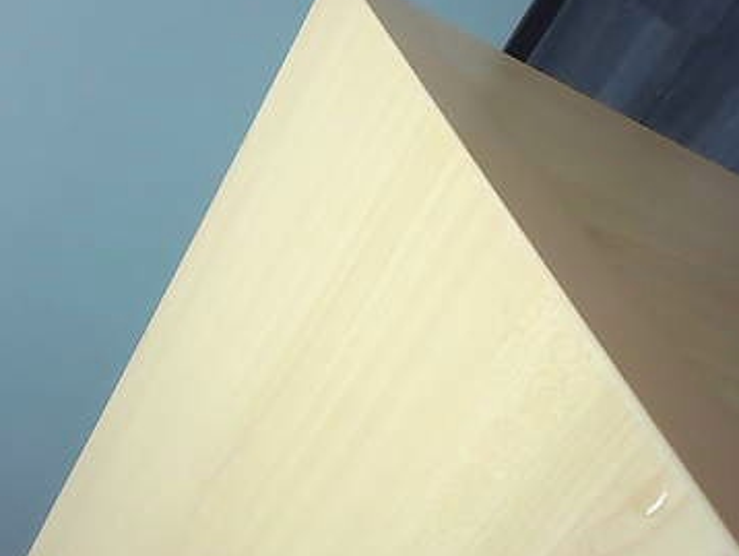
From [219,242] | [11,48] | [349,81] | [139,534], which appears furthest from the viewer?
[11,48]

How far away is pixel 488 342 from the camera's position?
0.25m

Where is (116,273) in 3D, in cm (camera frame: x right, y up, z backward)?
(-46.4, 0.7, -172.4)

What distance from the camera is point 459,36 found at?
0.46 m

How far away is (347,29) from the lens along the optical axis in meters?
0.41

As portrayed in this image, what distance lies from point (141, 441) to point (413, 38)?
24.4 cm

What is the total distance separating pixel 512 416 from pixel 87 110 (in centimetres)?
143.8

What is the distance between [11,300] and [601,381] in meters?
1.64

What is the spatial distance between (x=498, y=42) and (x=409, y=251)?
148.3 centimetres

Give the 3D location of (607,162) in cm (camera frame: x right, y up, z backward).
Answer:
(10.0, 4.9, -39.7)

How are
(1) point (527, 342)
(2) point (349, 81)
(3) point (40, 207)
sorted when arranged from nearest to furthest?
(1) point (527, 342)
(2) point (349, 81)
(3) point (40, 207)

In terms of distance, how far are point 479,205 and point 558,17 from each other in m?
1.54

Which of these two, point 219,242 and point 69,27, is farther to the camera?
point 69,27

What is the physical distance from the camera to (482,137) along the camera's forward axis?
0.31m

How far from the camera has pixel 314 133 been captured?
0.41 metres

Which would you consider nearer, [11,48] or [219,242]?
[219,242]

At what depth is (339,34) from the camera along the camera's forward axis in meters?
0.42

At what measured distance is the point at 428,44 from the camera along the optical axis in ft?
1.31

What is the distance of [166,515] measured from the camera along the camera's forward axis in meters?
0.41

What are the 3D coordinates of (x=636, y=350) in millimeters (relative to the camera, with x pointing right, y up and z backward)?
(63, -17, -220)

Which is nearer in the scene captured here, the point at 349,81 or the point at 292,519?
the point at 292,519

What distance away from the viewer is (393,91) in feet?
1.15

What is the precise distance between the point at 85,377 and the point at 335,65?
1.55m
